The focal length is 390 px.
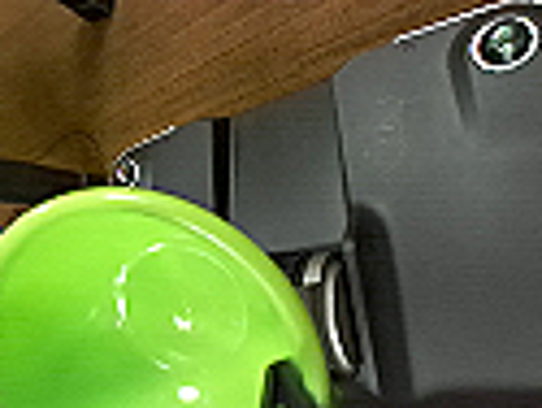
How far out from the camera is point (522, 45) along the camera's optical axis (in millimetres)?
394

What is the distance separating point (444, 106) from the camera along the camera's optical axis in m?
0.428

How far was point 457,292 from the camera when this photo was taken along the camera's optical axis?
1.273 ft

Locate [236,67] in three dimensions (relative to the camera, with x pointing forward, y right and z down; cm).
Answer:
(70.5, -6.3, -24.7)

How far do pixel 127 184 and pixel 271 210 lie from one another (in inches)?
10.18

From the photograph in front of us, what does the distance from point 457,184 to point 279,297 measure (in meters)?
0.348

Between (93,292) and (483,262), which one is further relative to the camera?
(483,262)

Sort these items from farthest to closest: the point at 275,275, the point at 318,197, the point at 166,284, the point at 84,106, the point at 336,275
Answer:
the point at 84,106 → the point at 318,197 → the point at 336,275 → the point at 166,284 → the point at 275,275

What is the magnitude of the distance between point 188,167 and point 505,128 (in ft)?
1.344

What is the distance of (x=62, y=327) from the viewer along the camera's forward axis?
14.6 centimetres

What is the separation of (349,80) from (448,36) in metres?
0.112

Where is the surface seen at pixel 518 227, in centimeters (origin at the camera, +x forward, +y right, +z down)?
(38.2, 22.8, 2.2)

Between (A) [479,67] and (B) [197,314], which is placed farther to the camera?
(A) [479,67]

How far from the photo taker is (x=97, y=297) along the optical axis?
0.149 metres

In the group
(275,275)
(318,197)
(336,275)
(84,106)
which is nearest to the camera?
(275,275)

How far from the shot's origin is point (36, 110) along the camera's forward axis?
98.6 cm

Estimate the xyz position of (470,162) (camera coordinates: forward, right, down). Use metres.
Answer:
(0.408, 0.199, -0.041)

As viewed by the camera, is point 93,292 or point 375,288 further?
point 375,288

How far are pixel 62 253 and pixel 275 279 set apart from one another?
0.079 m

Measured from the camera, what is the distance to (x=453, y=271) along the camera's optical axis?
1.291 ft

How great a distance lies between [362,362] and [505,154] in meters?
0.243

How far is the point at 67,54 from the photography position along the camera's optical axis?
958 millimetres

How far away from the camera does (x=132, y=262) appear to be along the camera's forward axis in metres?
0.146
